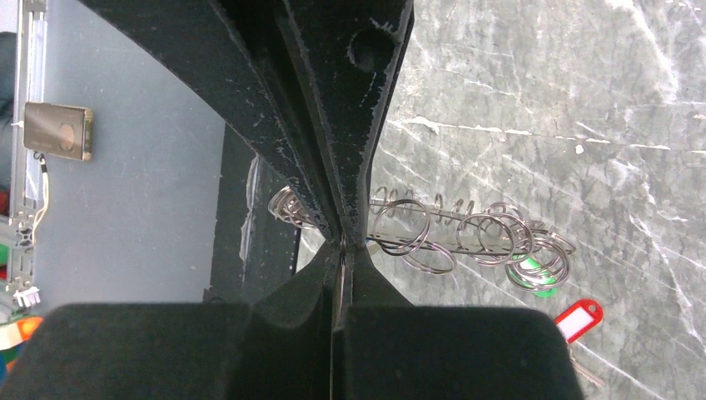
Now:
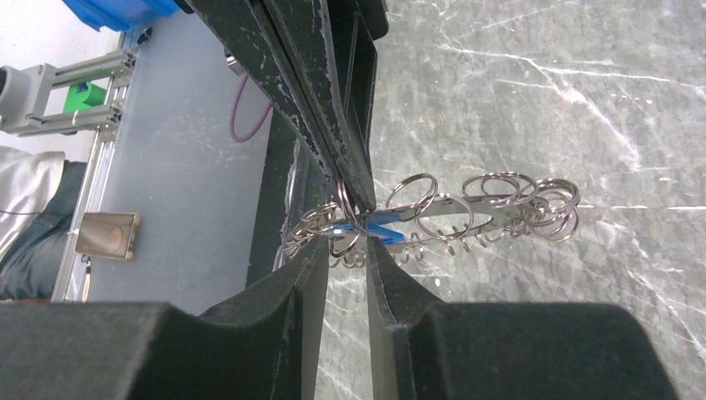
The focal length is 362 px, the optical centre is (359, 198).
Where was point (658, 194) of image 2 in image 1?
[686, 134]
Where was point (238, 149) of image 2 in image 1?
hidden
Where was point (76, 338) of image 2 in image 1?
on the gripper
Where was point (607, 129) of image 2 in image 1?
[648, 49]
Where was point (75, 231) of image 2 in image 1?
[19, 123]
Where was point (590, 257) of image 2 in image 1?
[593, 198]
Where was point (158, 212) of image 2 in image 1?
[113, 109]
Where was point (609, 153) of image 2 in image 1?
[644, 80]
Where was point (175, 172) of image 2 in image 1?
[126, 60]
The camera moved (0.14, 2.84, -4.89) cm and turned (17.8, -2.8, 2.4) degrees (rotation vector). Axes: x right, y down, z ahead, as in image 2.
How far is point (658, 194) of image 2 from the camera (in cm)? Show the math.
Match in image 1: (686, 134)
Lens distortion: small
With the camera's turn undone = (686, 134) rotated by (-17.8, 2.8, -2.4) degrees = (714, 233)
Disparity in x = 714 - 658 = 56 px
Pixels from centre = 714 - 359 = 355 px
Depth = (focal length × move right - pixels from centre × move ahead) / disparity = (362 × 0.14 - 355 × (-4.89)) / 56 = (50.68 - (-1735.95)) / 56 = 1786.63 / 56 = 31.9 cm
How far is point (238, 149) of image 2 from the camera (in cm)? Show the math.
Match in image 1: hidden, so can't triangulate
Estimated depth ≈ 54.3 cm
